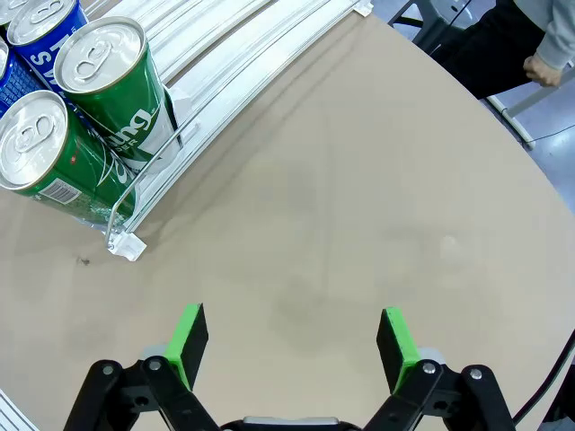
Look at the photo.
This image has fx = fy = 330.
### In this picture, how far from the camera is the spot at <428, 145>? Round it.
31 centimeters

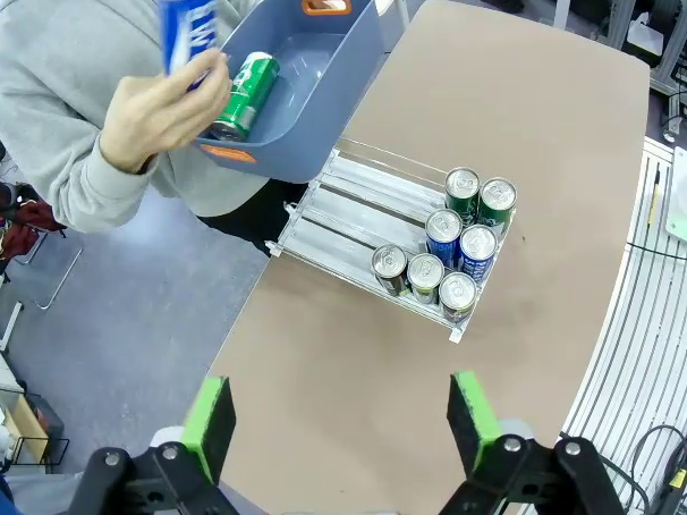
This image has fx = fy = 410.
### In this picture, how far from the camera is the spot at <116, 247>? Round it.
203 centimeters

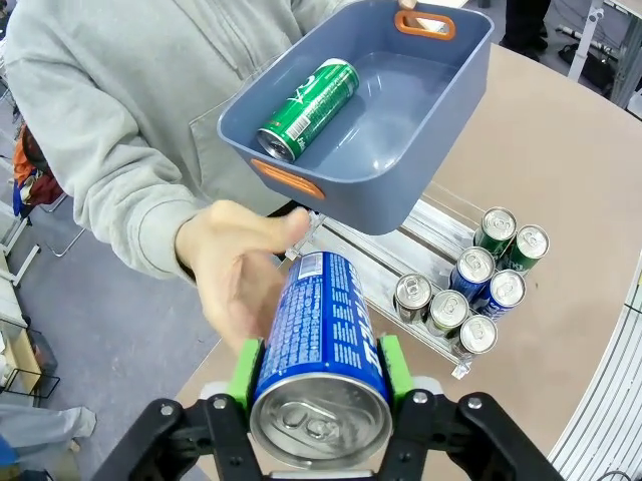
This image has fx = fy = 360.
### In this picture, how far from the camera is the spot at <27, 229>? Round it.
221 centimeters

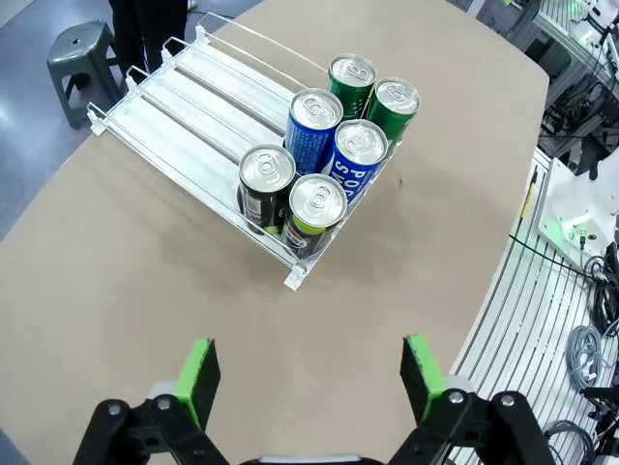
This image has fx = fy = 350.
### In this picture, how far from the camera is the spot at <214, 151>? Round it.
44 centimeters

